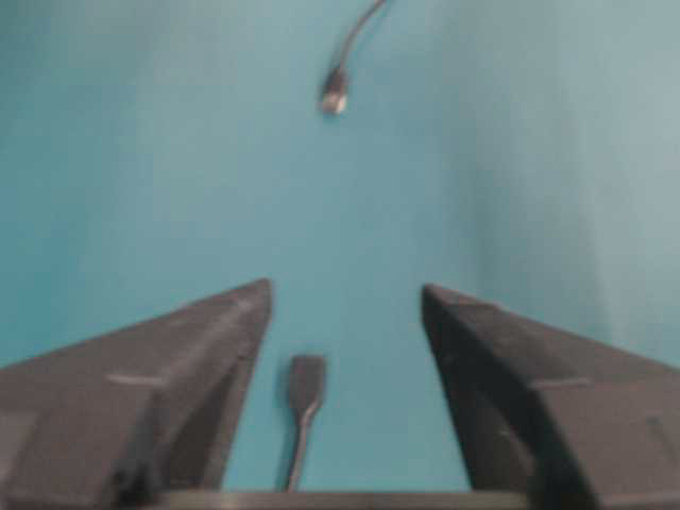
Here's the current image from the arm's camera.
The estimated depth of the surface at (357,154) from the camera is 0.377 m.
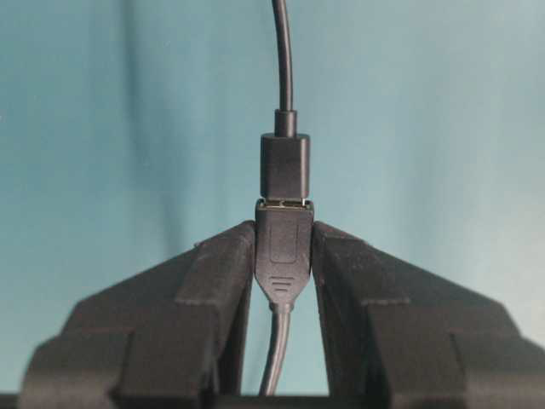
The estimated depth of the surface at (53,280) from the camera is 0.201 m.
